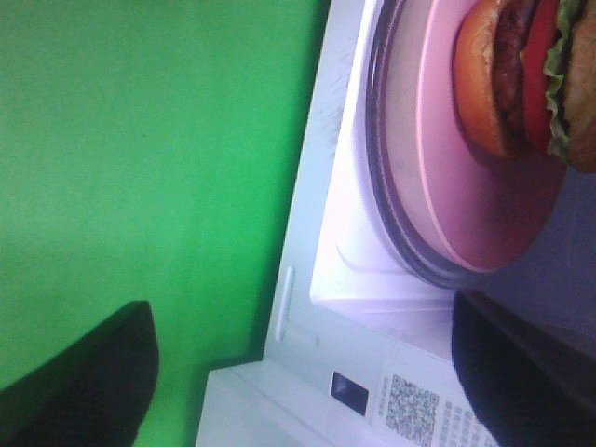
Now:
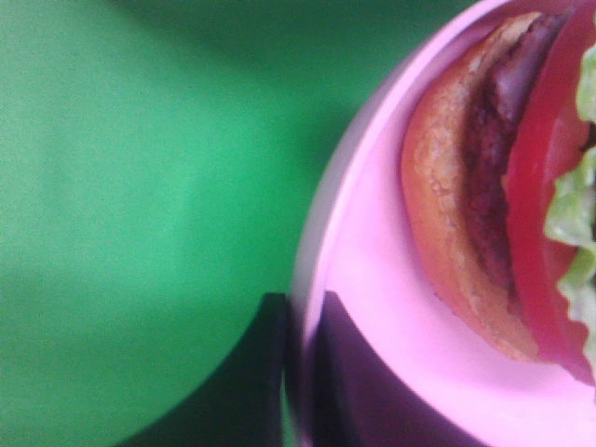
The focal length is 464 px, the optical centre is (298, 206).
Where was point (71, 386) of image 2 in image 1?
out of view
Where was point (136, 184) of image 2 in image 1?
out of view
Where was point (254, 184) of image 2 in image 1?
out of view
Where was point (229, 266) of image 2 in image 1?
out of view
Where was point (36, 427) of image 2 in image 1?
out of view
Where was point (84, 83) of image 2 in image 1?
out of view
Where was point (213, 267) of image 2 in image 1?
out of view
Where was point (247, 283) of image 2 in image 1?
out of view
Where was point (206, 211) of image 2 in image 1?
out of view
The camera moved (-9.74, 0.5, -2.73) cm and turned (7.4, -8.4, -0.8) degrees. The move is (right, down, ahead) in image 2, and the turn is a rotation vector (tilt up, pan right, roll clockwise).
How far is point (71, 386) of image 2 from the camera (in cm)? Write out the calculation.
Same point in image 1: out of view, so can't triangulate
Estimated depth ≈ 17.6 cm
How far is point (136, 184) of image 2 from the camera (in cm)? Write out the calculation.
Same point in image 1: out of view, so can't triangulate
Estimated depth ≈ 18.3 cm
